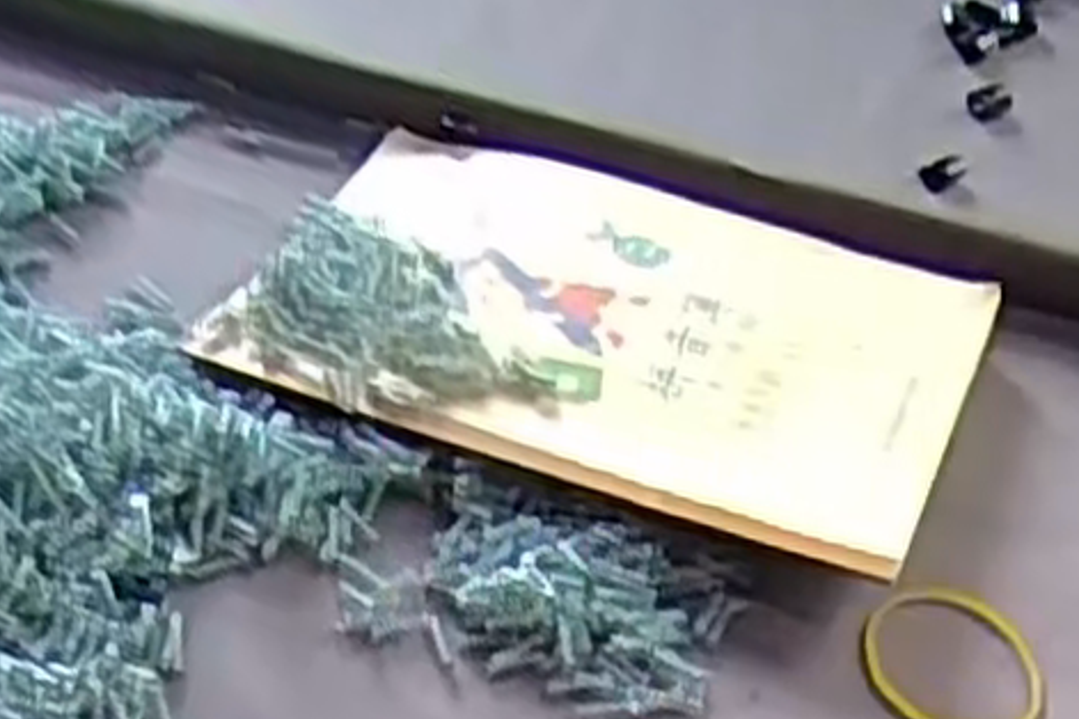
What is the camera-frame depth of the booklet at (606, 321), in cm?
49.3
